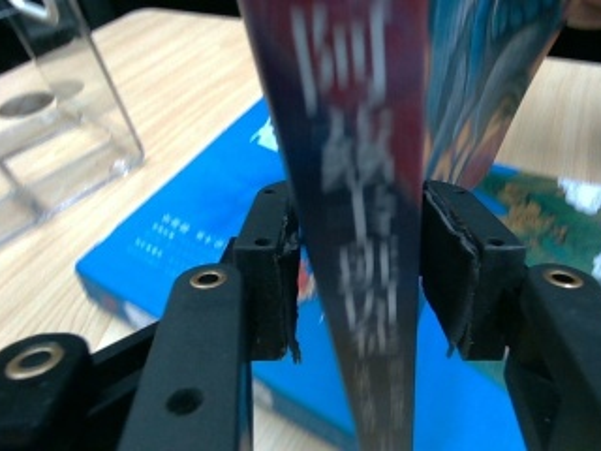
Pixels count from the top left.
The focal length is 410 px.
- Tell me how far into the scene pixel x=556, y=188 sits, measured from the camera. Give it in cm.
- About 21.5 cm.
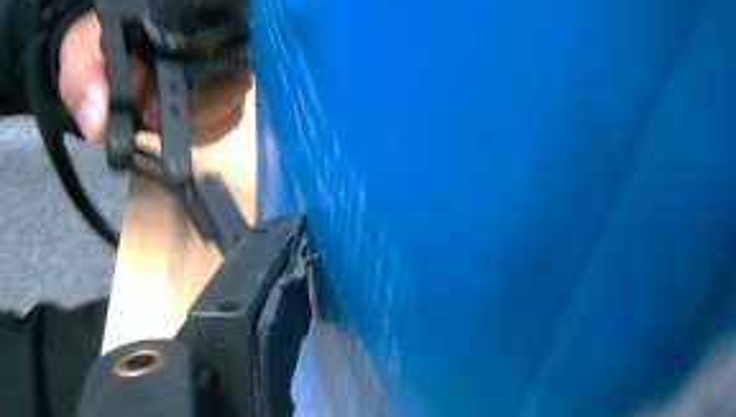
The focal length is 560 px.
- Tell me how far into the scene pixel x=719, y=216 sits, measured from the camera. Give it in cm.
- About 4.0 cm.
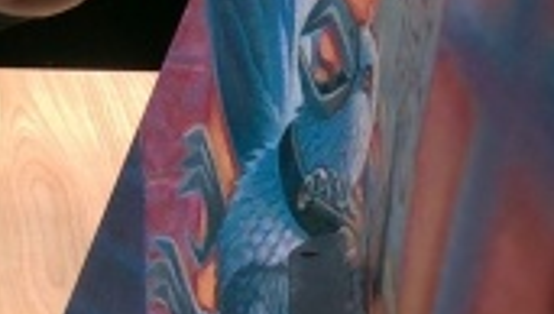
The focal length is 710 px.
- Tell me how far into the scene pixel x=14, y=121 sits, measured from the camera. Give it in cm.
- About 47.9 cm.
